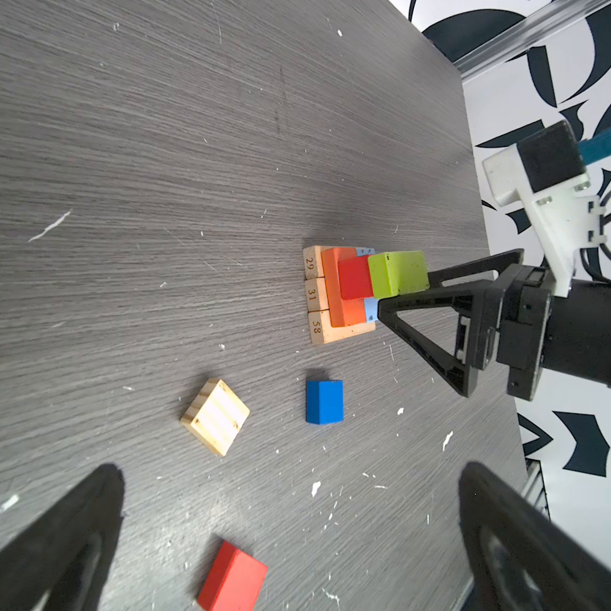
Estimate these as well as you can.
(1) Would you say the dark blue cube at <324, 402> is left or right of the gripper?
Solution: Right, as far as I can tell.
(2) how far is the lime green block at <399, 272> away from the gripper tips
Solution: 18.5cm.
(3) Do you know how far the fingertips are from the red block at <232, 576>?
Solution: About 14.7cm from the red block at <232, 576>.
(4) how far do I still have to push forward to be even with the dark blue cube at <324, 402>
Solution: 13.8cm ahead.
(5) How far is the tan cube at <215, 416> in front of your fingers, counting only the gripper's forward direction?
Solution: About 8.8cm, forward only.
(6) Is the tan cube at <215, 416> on the left or right of the gripper as seen in the photo?
Solution: Left!
